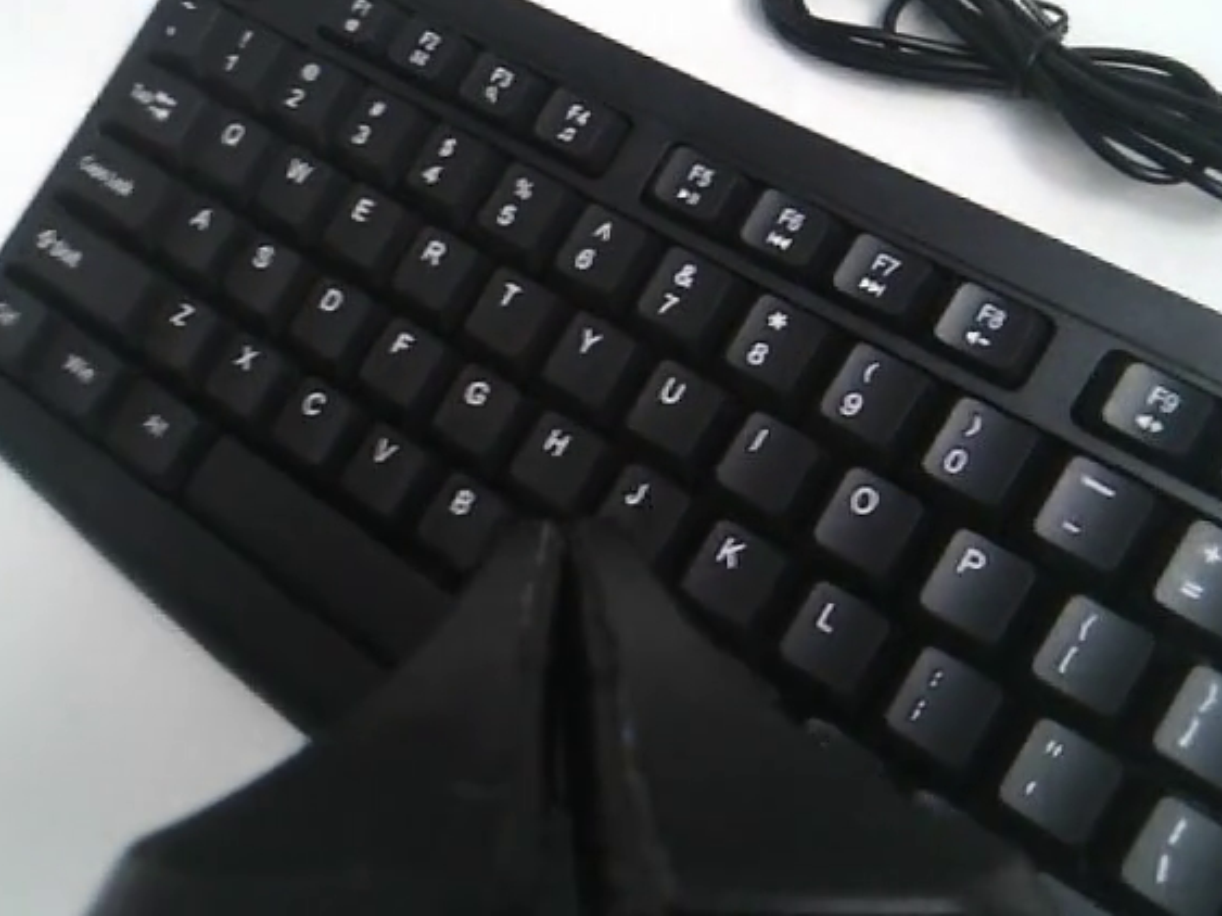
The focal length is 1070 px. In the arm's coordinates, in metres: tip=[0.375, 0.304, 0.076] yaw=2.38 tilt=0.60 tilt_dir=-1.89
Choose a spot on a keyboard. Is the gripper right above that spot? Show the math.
Keyboard: pixel (389, 265)
Where the gripper would land: (661, 613)
Offset right in the image ≈ -0.057 m
Offset up in the image ≈ 0.067 m
Image right, in the arm's axes = (cos(yaw), sin(yaw)) = (cos(2.38), sin(2.38)) = (-0.724, 0.690)
Image up, in the arm's axes = (-sin(yaw), cos(yaw)) = (-0.690, -0.724)
Move = offset right × image right + offset up × image up = -0.057 × (-0.724, 0.690) + 0.067 × (-0.690, -0.724) = (-0.005, -0.088) m
Target = tip + move = (0.375, 0.304) + (-0.005, -0.088) = (0.370, 0.216) m
Distance to move = √((-0.005)² + (-0.088)²) = 0.088 m
Lined up (within 0.02 m)? 0.088 ≥ 0.02, so no
